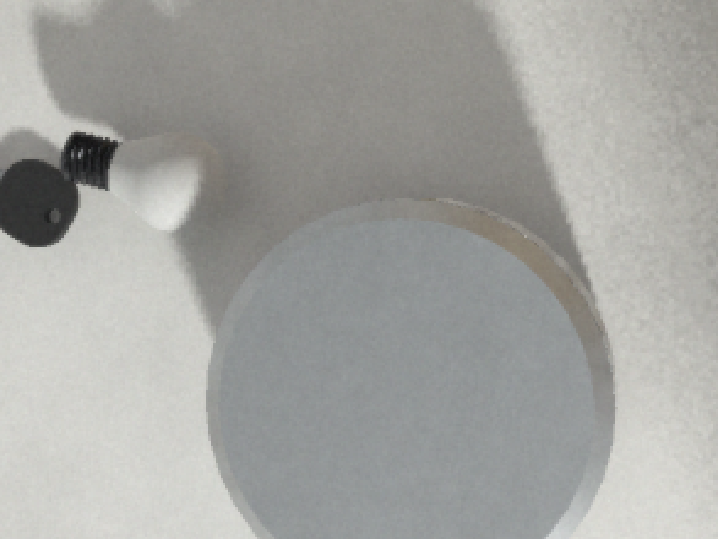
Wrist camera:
Find the real distance, not the image one, between the can at pixel 412,403 and the bulb at pixel 153,175. Use millimetres. Return JSON. Answer: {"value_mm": 76}
Between point 297,537 and point 45,194, how far is it, in millimetres? Return JSON. Answer: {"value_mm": 103}
What's the depth to the key at pixel 13,192, in millimetres? Return JSON. Answer: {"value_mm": 331}
Is the can at pixel 412,403 farther from the camera than point 45,194? Return JSON. Answer: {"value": false}
What depth would a depth sensor at the camera report for the bulb at pixel 153,175, in millimetres? Return JSON. Answer: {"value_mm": 305}
Calculate the distance from the key at pixel 13,192 to point 390,251. Use millimetres. Return JSON. Answer: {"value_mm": 101}
